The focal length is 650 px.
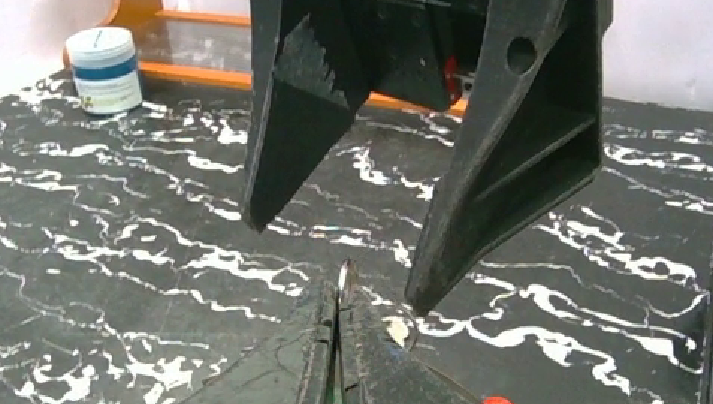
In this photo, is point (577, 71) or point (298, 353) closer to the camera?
point (298, 353)

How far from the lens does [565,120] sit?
0.649ft

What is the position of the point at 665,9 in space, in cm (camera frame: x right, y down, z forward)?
(31.9, -19.8, 67.1)

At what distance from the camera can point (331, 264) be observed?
0.46 meters

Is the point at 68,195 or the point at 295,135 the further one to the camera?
the point at 68,195

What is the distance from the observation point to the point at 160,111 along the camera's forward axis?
663mm

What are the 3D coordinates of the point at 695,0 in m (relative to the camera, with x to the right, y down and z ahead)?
(0.342, -0.202, 0.657)

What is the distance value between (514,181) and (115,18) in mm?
708

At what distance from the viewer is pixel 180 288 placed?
434 millimetres

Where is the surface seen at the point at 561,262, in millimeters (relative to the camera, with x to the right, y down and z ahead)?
(143, 42, 452)

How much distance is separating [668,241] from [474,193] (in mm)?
347

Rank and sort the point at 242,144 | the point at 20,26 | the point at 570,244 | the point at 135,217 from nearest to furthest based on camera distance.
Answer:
the point at 570,244 < the point at 135,217 < the point at 242,144 < the point at 20,26

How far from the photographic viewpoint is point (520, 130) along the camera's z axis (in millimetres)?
190

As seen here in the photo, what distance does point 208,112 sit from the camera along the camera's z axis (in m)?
0.66

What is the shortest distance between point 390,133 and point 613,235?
22.6cm

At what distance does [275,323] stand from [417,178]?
0.20 m

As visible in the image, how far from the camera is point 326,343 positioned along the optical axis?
10.5 centimetres

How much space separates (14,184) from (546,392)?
45.7 cm

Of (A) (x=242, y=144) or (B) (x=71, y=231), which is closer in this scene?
(B) (x=71, y=231)

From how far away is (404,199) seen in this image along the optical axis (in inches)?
20.50

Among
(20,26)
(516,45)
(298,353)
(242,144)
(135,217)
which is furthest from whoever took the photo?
(20,26)

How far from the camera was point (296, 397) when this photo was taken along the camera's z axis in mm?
79

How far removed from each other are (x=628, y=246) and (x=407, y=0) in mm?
322
